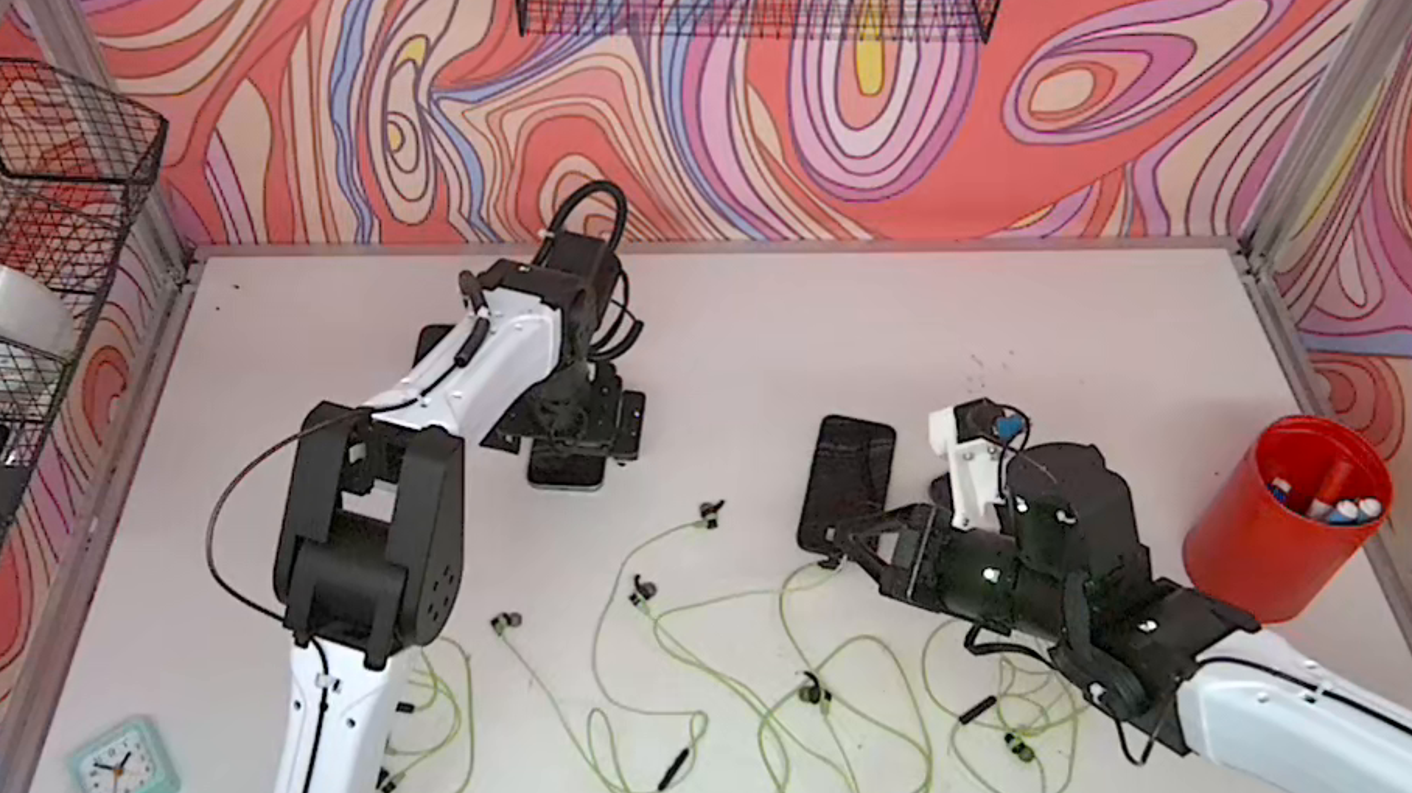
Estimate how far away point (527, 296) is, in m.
0.795
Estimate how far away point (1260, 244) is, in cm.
124.3
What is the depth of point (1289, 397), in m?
1.111
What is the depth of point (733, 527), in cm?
100.6
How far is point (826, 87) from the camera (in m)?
1.123
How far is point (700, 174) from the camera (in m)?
1.202
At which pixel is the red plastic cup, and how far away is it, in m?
(1291, 517), 0.846 m
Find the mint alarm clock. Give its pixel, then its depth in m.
(123, 775), 0.856 m
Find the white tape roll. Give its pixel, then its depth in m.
(10, 330), 0.739 m
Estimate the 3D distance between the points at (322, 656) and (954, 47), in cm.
80.0
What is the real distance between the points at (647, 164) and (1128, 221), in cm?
53.6
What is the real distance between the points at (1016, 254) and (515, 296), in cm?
67.2
